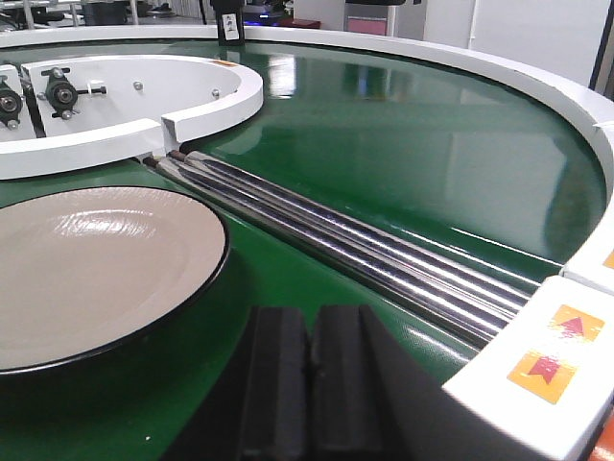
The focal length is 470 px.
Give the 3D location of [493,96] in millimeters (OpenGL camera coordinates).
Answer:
(357, 226, -919)

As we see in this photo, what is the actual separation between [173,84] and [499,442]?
111.4cm

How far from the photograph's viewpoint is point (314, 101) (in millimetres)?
902

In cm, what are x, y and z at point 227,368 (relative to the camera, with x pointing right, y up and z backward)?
(-1.6, -3.0, -9.3)

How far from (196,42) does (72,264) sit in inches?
51.67

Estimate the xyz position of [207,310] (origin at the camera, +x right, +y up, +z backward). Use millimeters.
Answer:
(-77, -74, -366)

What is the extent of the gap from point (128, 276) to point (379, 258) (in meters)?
0.211

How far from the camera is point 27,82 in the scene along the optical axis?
38.92 inches

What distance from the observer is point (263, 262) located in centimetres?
42.0

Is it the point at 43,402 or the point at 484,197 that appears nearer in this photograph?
the point at 43,402

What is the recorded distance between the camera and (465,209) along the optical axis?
50.8 cm

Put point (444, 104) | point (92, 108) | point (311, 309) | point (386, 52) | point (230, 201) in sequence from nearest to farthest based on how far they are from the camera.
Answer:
point (311, 309), point (230, 201), point (444, 104), point (92, 108), point (386, 52)

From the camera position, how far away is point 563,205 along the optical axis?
516 mm

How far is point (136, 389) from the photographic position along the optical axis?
0.983 feet

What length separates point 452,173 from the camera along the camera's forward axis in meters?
0.596

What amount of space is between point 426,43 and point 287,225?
983 millimetres

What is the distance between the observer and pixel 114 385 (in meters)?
0.302

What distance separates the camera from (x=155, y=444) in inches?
10.51

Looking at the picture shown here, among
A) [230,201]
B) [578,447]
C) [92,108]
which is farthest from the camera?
[92,108]

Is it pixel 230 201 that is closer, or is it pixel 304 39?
pixel 230 201

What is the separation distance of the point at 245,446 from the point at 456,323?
31.3 cm

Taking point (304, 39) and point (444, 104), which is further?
point (304, 39)
